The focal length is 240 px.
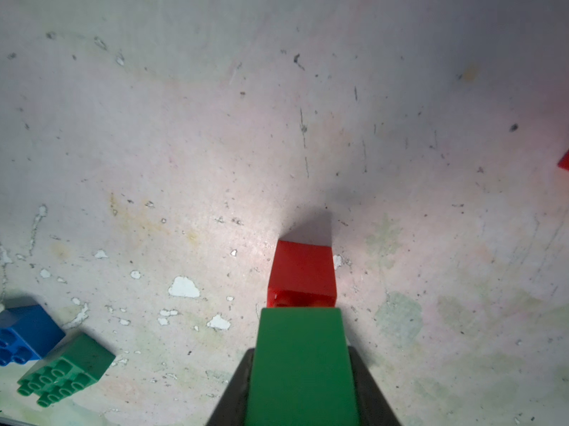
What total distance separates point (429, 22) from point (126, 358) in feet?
0.936

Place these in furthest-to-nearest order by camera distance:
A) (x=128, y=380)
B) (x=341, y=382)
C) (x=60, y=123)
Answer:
(x=128, y=380) > (x=60, y=123) > (x=341, y=382)

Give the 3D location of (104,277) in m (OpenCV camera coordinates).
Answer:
(-0.122, 0.041, 0.168)

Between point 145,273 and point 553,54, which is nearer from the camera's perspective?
point 553,54

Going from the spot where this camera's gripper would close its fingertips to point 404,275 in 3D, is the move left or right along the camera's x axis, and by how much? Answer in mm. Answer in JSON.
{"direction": "right", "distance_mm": 69}

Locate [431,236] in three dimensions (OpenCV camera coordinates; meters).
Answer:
(0.084, 0.013, 0.132)

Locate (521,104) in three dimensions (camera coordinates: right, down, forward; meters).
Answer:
(0.106, -0.045, 0.103)

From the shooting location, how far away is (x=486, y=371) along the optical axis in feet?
0.562

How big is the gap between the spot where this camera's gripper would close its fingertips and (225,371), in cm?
13.5

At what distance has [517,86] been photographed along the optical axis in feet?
0.332

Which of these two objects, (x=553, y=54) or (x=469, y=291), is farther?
(x=469, y=291)

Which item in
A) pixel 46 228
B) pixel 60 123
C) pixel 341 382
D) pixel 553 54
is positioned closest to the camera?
pixel 341 382

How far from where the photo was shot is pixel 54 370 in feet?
0.578

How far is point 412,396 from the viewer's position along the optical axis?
190 millimetres

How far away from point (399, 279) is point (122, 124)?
6.86 inches

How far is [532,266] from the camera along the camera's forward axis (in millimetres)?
133

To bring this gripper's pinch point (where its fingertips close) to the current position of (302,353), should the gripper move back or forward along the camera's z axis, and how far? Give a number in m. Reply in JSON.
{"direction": "back", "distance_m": 0.020}

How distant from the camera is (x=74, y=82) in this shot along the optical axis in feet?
0.396

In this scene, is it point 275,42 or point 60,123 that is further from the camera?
point 60,123

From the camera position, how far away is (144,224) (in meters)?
0.148

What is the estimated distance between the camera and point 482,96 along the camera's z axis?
10.4 centimetres

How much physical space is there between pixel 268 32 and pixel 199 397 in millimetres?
262

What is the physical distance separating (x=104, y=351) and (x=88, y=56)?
0.196 meters

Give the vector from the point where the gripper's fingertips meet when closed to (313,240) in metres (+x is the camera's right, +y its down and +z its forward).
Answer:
(0.012, -0.038, 0.047)

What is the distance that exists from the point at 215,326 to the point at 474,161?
0.614 feet

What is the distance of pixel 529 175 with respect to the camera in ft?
0.375
